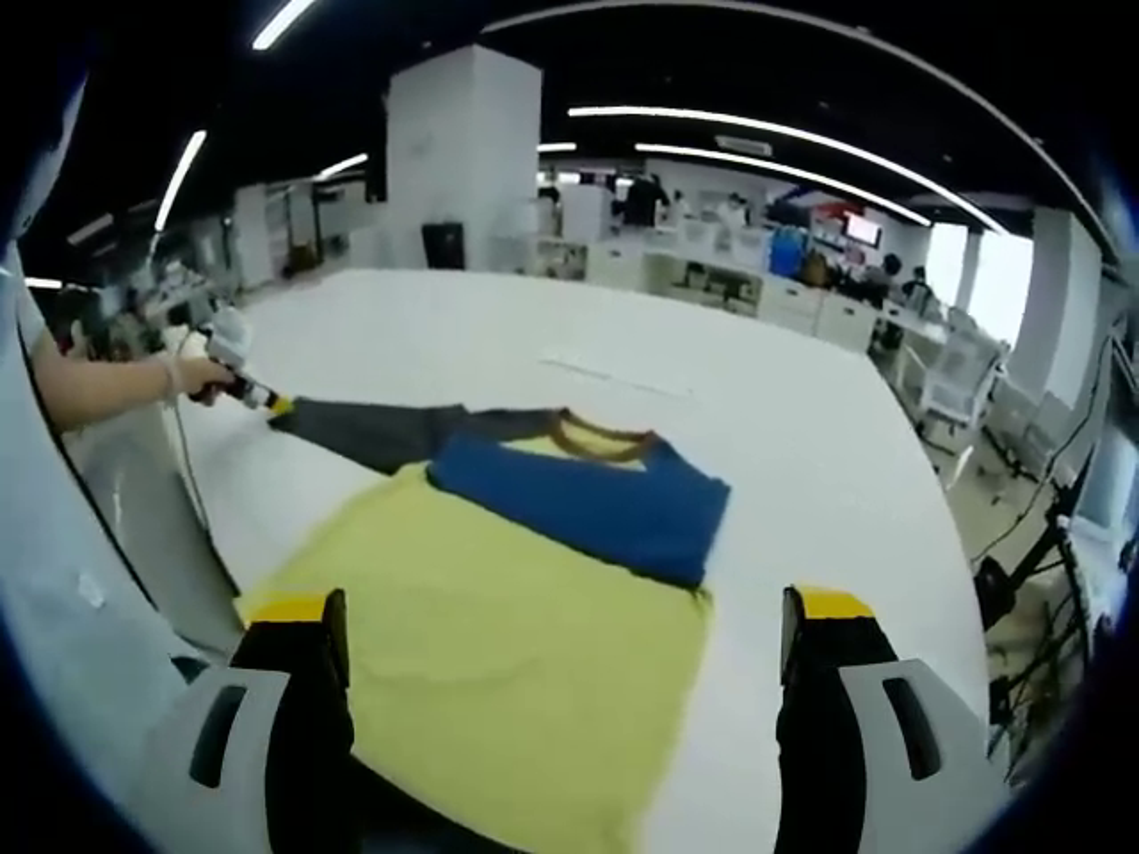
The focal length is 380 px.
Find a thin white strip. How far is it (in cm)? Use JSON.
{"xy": [643, 146], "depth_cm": 571.2}
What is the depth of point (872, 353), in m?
3.134
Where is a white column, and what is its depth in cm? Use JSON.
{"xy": [465, 111], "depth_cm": 208.1}
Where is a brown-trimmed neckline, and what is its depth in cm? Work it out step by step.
Location: (638, 440)
Endpoints: (552, 427), (646, 453)
Apparent size = √((646 − 552)² + (453 − 427)²) = 98 px
Real size ≈ 12.2 cm
Depth = focal length × real size ÷ apparent size = 380 × 12.2 ÷ 98 = 47.3 cm
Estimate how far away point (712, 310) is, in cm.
100.0
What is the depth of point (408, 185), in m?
2.603
